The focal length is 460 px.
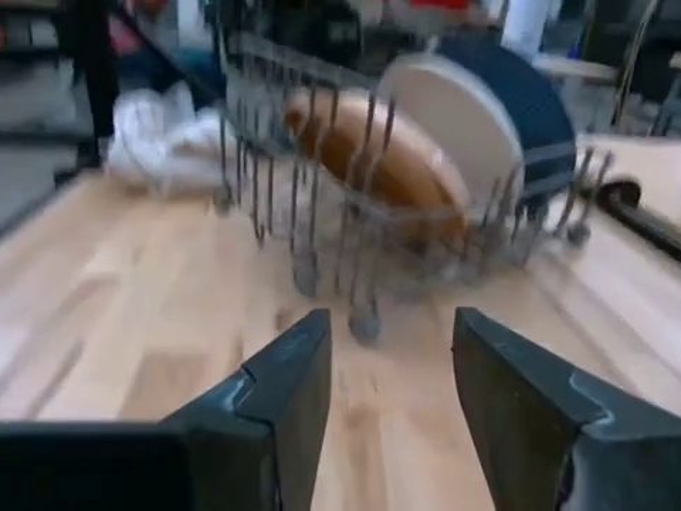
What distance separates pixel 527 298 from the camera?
1.354ft

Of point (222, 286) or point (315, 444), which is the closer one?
point (315, 444)

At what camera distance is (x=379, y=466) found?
0.818 ft

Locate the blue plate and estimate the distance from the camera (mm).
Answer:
[535,100], 456 mm

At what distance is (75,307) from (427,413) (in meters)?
0.270

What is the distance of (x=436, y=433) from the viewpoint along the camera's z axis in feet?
0.892

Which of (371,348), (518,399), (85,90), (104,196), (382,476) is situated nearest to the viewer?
(518,399)

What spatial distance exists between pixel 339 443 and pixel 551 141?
1.170 ft

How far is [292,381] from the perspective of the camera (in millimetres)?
68

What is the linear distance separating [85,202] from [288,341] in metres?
0.511

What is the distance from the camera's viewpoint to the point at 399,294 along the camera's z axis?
1.324 feet

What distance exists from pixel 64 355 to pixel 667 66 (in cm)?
365.0

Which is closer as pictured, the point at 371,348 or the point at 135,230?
the point at 371,348

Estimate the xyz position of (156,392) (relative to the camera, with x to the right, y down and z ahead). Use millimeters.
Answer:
(-112, 84, 283)

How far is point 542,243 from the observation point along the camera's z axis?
51.7cm

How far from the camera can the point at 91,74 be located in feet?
2.345

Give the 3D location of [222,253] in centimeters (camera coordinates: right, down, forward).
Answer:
(-11.3, -0.2, 44.2)

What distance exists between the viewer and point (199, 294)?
0.380 meters
